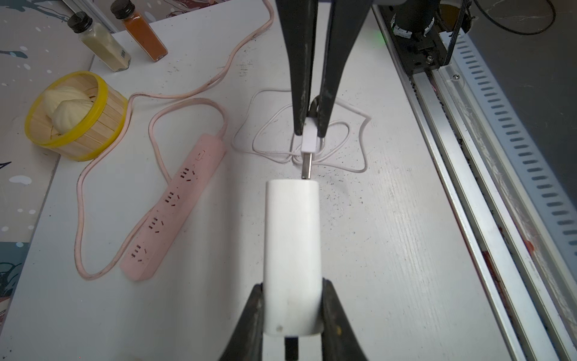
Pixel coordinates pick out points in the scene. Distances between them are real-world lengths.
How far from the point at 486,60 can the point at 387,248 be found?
0.34 m

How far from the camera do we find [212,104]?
40.7 centimetres

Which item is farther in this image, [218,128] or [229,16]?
[229,16]

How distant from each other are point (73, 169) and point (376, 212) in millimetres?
585

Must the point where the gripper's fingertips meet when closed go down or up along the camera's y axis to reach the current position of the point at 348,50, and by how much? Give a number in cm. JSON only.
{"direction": "up", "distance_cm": 10.0}

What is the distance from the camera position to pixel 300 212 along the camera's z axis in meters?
0.09

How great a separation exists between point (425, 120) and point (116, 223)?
54.7 cm

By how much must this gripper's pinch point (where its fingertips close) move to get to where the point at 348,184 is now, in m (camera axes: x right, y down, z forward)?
(0.093, -0.039, 0.214)

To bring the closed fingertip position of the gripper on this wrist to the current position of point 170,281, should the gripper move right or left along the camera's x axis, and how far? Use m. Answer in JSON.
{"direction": "left", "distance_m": 0.176}

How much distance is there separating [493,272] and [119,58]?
0.79 meters

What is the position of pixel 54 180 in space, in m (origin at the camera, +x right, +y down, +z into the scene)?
(-0.479, 0.009, 0.416)

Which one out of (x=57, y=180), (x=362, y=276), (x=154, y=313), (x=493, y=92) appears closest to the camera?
(x=362, y=276)

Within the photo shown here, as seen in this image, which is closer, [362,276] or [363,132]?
[362,276]

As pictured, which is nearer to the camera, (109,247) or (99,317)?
(99,317)

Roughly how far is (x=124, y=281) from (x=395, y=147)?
1.537 ft

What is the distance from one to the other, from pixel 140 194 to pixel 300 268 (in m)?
0.39

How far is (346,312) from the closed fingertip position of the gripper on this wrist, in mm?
207

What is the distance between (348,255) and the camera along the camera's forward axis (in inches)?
10.87

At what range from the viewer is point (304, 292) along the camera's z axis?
8.3cm

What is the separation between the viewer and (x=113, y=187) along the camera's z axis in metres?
0.38

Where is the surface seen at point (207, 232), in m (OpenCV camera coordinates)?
(-0.126, 0.083, 0.322)

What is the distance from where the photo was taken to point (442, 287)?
24.7 cm

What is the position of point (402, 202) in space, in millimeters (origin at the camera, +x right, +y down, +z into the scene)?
(164, 34, 288)

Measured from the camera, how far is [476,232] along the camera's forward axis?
0.26 meters

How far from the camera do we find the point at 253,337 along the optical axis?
6.5cm

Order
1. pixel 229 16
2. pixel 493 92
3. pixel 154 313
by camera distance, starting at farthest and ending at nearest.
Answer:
1. pixel 229 16
2. pixel 493 92
3. pixel 154 313

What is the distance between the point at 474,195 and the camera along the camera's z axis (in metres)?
0.28
